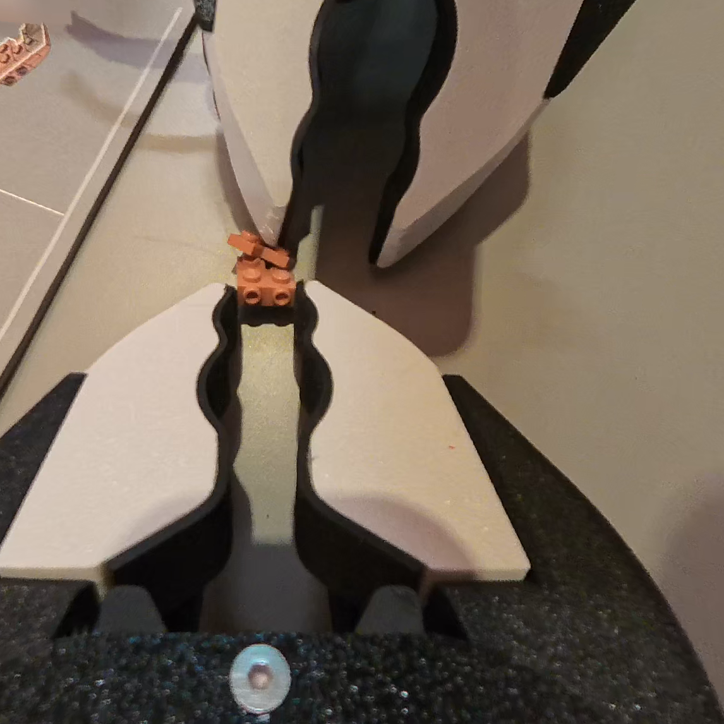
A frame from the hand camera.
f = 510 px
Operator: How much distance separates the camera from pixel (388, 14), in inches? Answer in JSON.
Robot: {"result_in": 6.8}
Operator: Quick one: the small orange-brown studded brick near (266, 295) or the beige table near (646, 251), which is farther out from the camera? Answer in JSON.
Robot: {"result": "beige table"}
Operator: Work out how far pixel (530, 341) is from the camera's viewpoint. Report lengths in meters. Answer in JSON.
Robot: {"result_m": 0.161}
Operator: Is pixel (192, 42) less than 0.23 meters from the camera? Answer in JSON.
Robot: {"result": true}
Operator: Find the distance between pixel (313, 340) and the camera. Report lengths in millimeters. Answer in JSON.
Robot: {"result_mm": 103}
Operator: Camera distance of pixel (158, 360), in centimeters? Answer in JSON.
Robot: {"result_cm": 9.1}
